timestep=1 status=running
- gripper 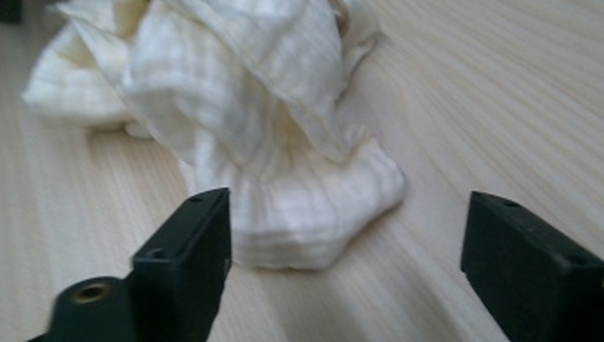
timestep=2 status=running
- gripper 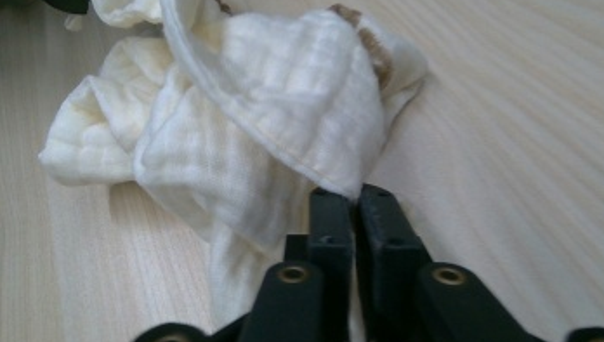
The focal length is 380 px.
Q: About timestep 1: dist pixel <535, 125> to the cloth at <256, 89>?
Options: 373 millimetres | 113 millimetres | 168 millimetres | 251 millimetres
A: 113 millimetres
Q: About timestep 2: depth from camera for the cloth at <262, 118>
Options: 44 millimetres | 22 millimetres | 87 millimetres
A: 87 millimetres
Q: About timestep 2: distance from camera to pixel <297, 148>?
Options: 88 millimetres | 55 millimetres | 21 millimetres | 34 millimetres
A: 88 millimetres
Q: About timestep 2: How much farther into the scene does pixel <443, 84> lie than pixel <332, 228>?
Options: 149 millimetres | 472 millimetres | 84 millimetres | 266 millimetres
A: 84 millimetres
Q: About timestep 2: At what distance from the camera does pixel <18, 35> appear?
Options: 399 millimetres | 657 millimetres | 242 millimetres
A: 242 millimetres
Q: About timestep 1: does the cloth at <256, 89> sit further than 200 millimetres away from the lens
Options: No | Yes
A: No
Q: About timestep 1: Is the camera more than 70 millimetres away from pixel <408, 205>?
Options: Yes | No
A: Yes
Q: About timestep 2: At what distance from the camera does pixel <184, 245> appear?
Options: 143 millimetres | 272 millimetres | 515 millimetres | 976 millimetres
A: 143 millimetres
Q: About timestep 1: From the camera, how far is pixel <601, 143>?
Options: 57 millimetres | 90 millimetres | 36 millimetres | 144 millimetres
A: 144 millimetres
